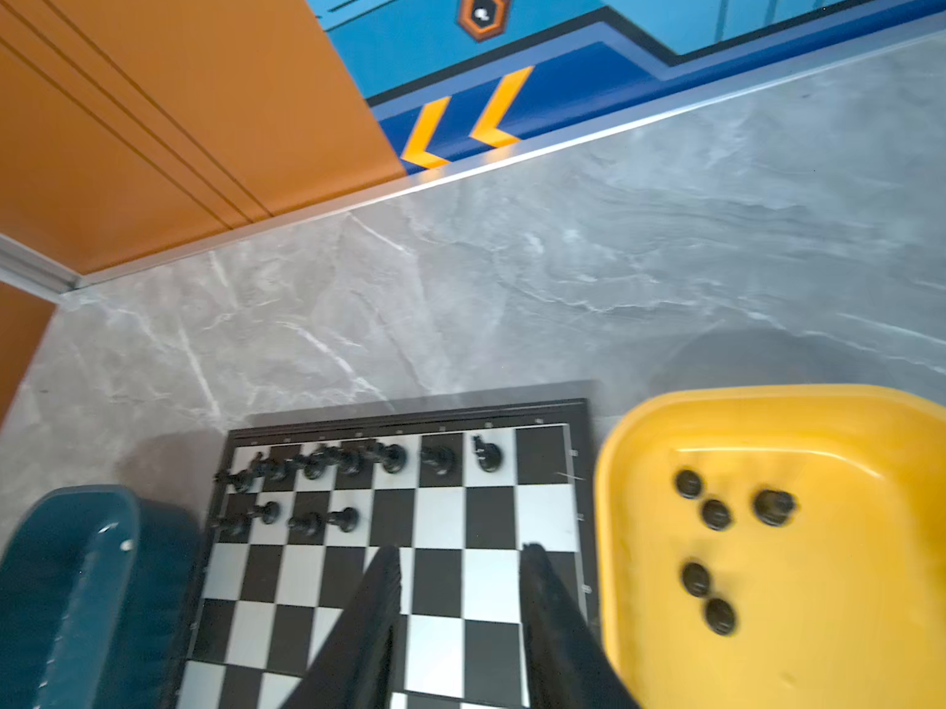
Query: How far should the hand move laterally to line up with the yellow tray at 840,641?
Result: That's 0.190m to the right.
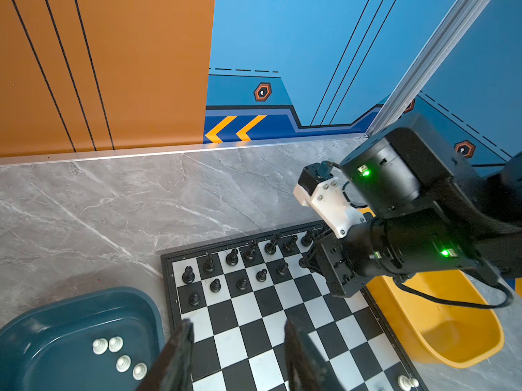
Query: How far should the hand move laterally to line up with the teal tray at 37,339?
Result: That's 0.229m to the left.
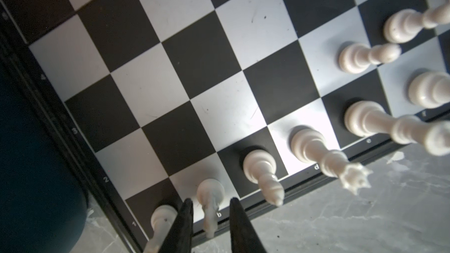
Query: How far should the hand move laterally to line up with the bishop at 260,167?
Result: That's 0.029m to the right.
